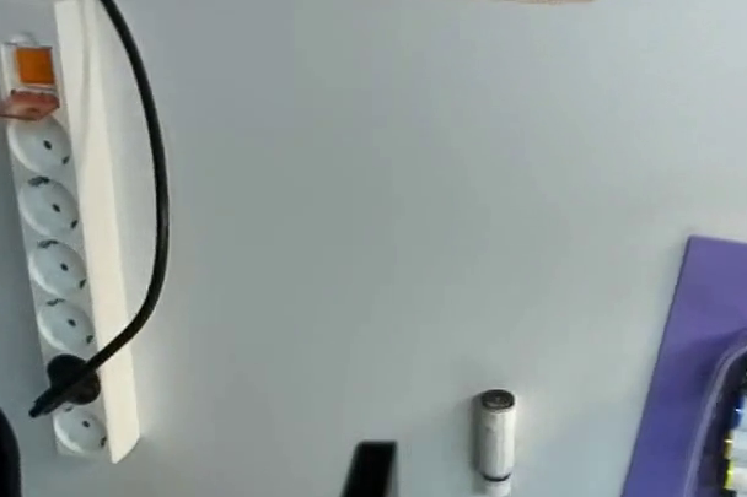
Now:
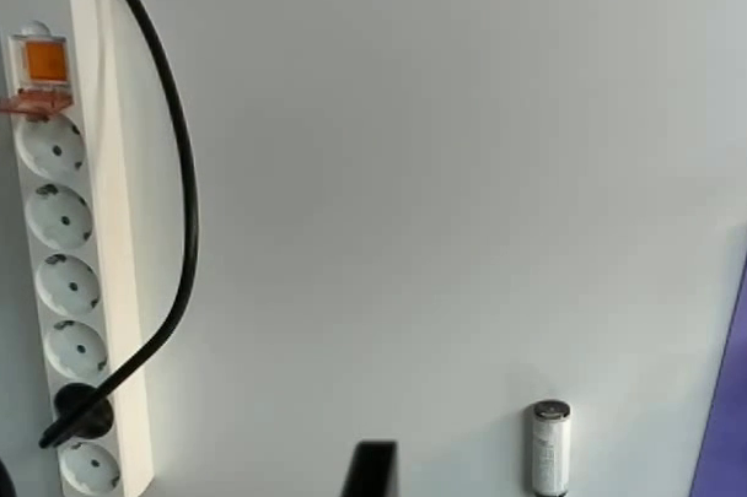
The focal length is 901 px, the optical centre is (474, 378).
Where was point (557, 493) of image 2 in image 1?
[501, 475]
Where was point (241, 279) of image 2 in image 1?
[216, 267]
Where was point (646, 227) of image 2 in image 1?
[587, 241]
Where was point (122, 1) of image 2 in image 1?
[103, 13]
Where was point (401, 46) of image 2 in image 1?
[361, 63]
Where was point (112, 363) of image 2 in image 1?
[99, 339]
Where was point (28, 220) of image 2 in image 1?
[21, 208]
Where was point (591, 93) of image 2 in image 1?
[537, 116]
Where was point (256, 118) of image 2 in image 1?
[228, 123]
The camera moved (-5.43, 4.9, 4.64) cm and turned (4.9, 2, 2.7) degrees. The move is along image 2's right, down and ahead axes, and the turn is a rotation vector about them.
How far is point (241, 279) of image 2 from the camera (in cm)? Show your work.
Match in image 1: (216, 267)
Lens distortion: small
With the camera's turn undone = (216, 267) rotated by (-4.9, -2, -2.7) degrees = (180, 357)
Disparity in y = 357 - 279 = 78 px
Pixels from centre = 357 - 378 = -21 px
Depth = (focal length * move down - pixels from centre * move ahead) / disparity = (901 * 4.9 - (-21) * 4.64) / 78 = (4414.9 - (-97.44)) / 78 = 4512.34 / 78 = 57.9 cm
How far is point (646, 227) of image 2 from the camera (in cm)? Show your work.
Match in image 1: (587, 241)
Lens distortion: small
With the camera's turn undone = (587, 241) rotated by (-4.9, -2, -2.7) degrees = (550, 315)
Disparity in x = 550 - 646 = -96 px
Pixels from centre = 550 - 474 = 76 px
Depth = (focal length * move right - pixels from centre * move ahead) / disparity = (901 * (-5.43) - 76 * 4.64) / (-96) = (-4892.43 - 352.64) / (-96) = -5245.07 / (-96) = 54.6 cm
